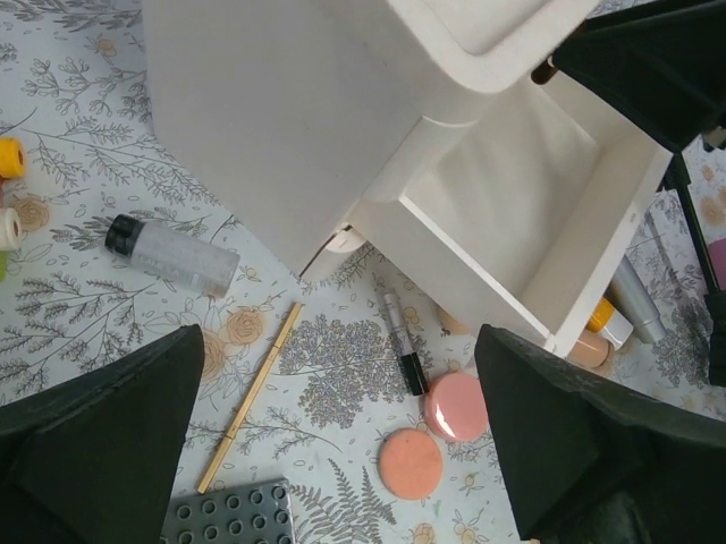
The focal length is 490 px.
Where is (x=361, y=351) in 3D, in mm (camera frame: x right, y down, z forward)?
(-2, 65, 399)

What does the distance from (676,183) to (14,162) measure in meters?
0.60

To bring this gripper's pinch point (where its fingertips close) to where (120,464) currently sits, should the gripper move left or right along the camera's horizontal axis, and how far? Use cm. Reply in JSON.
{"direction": "left", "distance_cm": 4.0}

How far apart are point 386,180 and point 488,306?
10.3cm

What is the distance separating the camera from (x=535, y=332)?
28.1 cm

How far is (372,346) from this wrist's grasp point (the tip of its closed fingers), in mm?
259

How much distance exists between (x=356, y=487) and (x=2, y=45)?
44.2 cm

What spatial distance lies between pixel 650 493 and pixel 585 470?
0.02 m

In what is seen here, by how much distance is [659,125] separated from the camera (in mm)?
242

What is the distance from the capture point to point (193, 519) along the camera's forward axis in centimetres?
31.7

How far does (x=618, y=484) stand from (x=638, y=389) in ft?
1.57

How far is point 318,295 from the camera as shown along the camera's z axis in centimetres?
40.1

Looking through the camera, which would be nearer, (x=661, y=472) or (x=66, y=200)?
(x=661, y=472)

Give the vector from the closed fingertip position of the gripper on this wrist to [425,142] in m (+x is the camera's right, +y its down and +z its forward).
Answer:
(0.034, -0.075, 0.058)

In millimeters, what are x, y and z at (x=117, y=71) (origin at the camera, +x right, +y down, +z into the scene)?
(-205, -167, 398)

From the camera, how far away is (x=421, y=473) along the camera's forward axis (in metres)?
0.38

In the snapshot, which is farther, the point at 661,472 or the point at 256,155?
the point at 256,155

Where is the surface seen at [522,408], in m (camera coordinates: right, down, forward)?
(0.037, 0.032, 0.114)

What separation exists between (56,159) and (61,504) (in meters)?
0.36

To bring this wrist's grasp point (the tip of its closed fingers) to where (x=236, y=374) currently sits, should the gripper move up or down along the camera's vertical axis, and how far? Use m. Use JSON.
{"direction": "down", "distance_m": 0.057}

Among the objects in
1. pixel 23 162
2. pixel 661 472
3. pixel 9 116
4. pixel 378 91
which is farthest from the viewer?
pixel 9 116

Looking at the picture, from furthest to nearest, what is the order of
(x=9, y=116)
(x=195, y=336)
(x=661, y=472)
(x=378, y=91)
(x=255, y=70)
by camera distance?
(x=9, y=116), (x=255, y=70), (x=378, y=91), (x=195, y=336), (x=661, y=472)

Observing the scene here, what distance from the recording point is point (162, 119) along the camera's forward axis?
0.35 m

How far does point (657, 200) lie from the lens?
57.3 cm

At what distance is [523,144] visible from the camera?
40.9cm

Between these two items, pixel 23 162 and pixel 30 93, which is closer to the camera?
pixel 23 162

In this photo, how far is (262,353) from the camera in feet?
1.22
